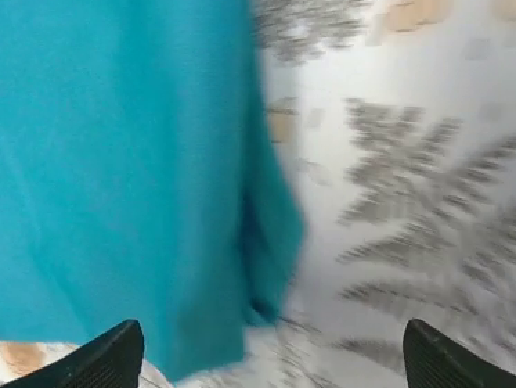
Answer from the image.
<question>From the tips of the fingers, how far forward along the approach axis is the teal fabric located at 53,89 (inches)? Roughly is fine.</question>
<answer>roughly 4 in</answer>
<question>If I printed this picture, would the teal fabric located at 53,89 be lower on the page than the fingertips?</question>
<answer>no</answer>
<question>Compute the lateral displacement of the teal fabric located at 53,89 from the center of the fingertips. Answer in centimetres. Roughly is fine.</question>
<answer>left 8 cm</answer>
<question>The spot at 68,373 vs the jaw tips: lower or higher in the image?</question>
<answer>lower</answer>
